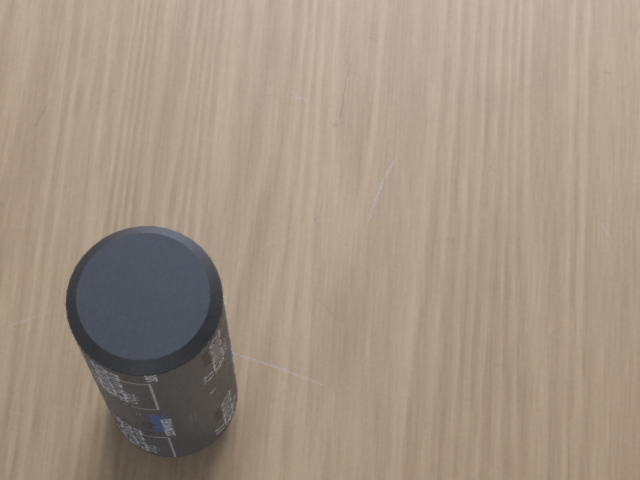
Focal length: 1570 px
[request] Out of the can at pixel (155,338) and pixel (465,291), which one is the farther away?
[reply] Pixel (465,291)
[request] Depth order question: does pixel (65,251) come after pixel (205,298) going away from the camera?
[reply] Yes
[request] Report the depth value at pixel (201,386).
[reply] 560 millimeters
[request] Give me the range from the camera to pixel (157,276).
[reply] 529 millimeters
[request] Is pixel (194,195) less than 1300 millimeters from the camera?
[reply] Yes
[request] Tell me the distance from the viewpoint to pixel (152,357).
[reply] 519 millimeters
